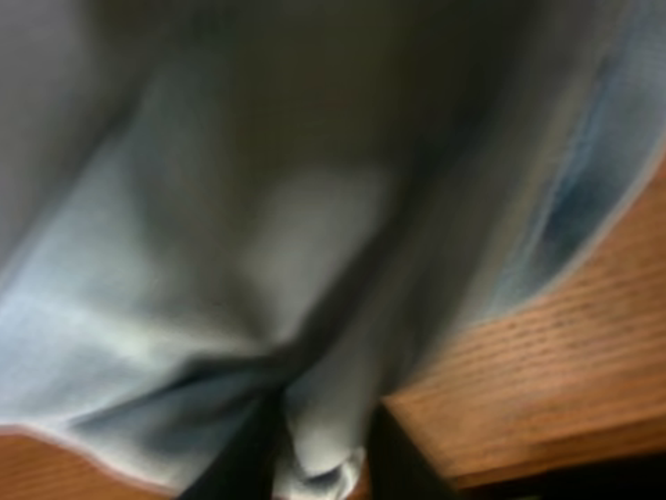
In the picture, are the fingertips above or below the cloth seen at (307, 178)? below
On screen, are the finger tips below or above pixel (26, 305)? below
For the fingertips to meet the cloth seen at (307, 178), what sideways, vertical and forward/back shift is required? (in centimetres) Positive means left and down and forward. [0.2, -5.0, 0.4]
